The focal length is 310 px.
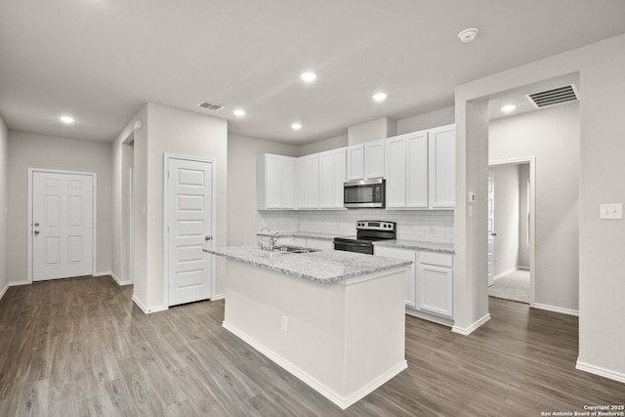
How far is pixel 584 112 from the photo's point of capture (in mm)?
2633

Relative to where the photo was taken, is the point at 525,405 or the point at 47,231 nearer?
the point at 525,405

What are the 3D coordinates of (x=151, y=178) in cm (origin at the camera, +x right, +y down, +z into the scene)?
(-213, -40, 415)

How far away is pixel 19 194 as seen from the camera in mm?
5656

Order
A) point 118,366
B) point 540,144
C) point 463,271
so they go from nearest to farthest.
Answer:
1. point 118,366
2. point 463,271
3. point 540,144

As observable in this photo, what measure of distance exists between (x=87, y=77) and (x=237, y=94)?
61.5 inches

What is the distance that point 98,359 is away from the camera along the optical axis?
2.83 m

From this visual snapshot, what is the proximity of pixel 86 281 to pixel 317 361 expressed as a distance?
18.4 ft

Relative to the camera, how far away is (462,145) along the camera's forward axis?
3.49 metres

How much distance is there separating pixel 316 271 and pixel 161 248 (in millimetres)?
2920

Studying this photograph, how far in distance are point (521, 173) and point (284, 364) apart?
6.92 m

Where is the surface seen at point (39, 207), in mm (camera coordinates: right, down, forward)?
(-5089, -18, 5852)

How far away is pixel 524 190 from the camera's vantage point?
6.97m

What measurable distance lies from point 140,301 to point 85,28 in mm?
3377

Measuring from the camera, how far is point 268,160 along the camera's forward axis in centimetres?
589

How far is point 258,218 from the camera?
6.09 metres

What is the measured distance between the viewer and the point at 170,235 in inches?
169

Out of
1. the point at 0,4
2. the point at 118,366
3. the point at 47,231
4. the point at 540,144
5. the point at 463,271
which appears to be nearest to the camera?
the point at 0,4

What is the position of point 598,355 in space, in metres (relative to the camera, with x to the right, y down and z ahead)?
(2.34, 1.21, 2.57)

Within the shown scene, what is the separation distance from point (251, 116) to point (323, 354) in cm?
360

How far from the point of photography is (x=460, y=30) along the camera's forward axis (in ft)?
8.05

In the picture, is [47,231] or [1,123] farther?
[47,231]

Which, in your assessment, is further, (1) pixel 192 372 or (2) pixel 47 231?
(2) pixel 47 231
